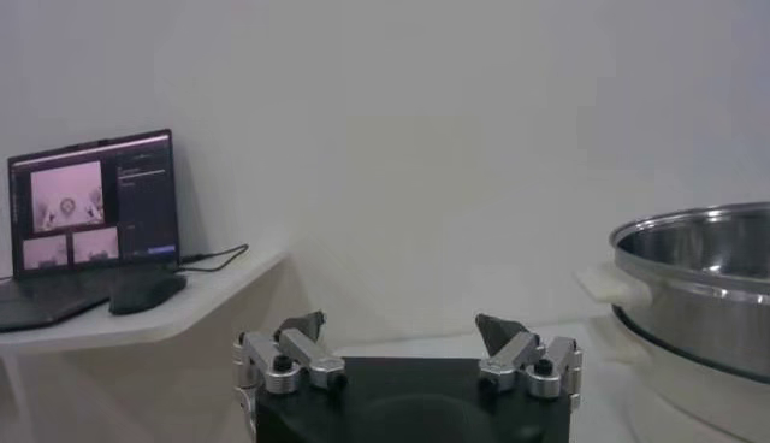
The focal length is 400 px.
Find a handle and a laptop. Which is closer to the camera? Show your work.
Handle: at (614, 288), depth ≈ 35.4 cm
Laptop: at (94, 232), depth ≈ 73.1 cm
Compare the depths: 35.4 < 73.1
Closer: handle
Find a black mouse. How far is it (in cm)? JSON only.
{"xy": [142, 293], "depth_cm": 47.9}
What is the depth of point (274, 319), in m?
0.777
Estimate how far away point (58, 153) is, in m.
0.751
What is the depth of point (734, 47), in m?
0.614
